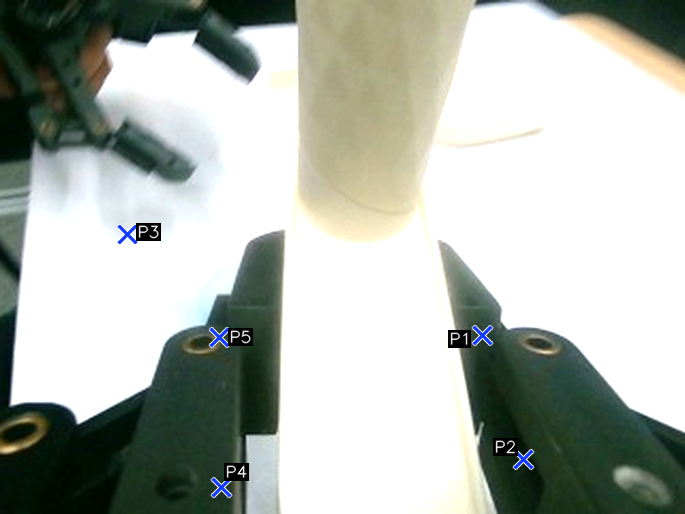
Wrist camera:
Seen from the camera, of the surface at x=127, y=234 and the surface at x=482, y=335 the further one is the surface at x=127, y=234.
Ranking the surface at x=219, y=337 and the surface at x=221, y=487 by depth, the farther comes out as the surface at x=219, y=337.
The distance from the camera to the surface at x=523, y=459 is 6.6 centimeters.
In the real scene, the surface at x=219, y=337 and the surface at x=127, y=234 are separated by 19.5 centimeters, point to point.
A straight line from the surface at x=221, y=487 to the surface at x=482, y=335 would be 5.3 centimeters long.
